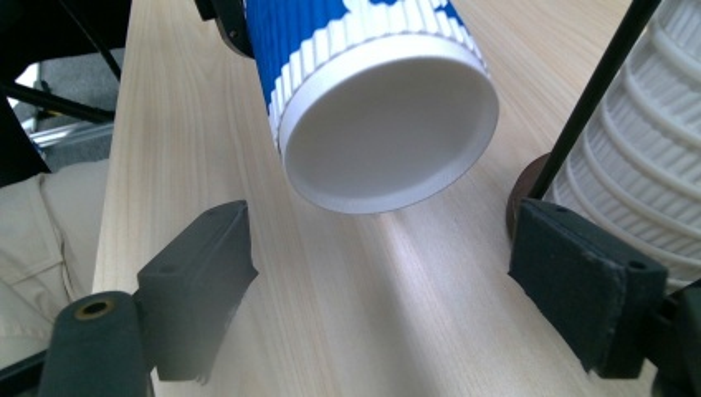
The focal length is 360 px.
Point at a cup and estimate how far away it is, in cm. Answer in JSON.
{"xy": [381, 95], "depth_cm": 7.6}
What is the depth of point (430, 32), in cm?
7.4
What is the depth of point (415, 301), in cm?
16.8
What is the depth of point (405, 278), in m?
0.175
